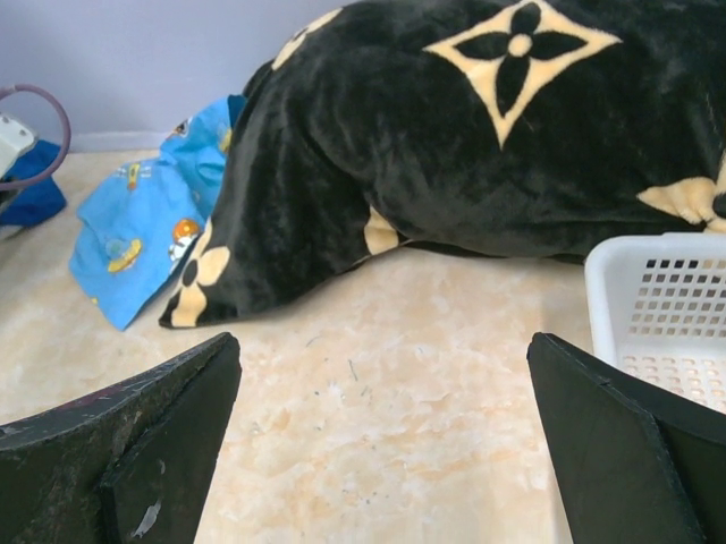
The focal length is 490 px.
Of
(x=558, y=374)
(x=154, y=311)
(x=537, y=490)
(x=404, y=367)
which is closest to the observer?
(x=558, y=374)

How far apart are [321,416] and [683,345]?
1.051 ft

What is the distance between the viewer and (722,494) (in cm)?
6.0

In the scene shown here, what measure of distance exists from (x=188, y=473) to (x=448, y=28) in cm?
42.3

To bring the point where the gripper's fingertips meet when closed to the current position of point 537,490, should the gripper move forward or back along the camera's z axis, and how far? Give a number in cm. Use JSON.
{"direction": "forward", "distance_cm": 21.1}

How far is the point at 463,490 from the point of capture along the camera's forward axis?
1.215 feet

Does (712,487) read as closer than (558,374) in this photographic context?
Yes

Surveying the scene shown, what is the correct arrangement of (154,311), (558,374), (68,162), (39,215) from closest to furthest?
(558,374) < (154,311) < (39,215) < (68,162)

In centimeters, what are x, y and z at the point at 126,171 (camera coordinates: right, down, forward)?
(-30.8, -13.1, 66.4)

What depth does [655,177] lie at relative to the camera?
373 mm

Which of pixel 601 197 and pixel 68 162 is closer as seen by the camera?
pixel 601 197

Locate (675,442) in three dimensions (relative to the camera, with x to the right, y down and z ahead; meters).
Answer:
(0.048, 0.026, 0.071)

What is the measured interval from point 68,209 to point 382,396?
1.824ft

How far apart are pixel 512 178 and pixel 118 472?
1.256 ft

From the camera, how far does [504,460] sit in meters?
0.378

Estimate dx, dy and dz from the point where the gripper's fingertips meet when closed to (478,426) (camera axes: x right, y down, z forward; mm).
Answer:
(89, 107, 251)

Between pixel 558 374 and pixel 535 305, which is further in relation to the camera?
pixel 535 305

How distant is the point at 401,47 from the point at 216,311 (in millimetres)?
316

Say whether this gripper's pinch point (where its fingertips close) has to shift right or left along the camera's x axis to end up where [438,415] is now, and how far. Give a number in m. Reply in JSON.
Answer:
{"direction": "right", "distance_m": 0.058}

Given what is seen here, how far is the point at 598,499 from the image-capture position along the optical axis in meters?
0.097

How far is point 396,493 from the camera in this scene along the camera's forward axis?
0.379 metres

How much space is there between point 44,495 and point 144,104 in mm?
826

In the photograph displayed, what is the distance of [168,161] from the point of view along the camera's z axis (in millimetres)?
674

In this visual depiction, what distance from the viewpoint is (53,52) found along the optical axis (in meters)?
0.743

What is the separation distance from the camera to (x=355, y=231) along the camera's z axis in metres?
0.492

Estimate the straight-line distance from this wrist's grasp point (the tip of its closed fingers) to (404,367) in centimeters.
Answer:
31.0

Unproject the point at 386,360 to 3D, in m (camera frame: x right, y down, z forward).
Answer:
(0.023, 0.083, 0.458)
